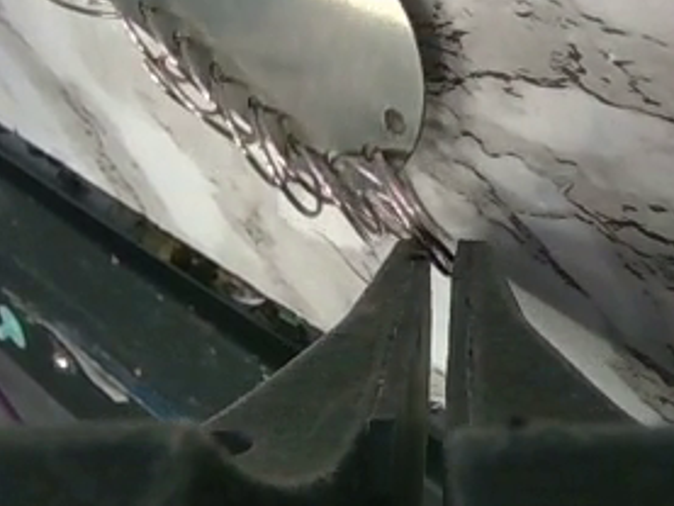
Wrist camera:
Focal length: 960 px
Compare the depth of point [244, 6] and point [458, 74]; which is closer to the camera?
point [458, 74]

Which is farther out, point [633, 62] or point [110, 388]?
point [110, 388]

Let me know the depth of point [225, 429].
8.2 cm

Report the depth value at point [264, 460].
7.3 cm

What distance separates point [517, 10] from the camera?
12.0 cm

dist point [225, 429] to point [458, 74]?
7.2 cm

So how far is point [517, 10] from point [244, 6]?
5.9 cm

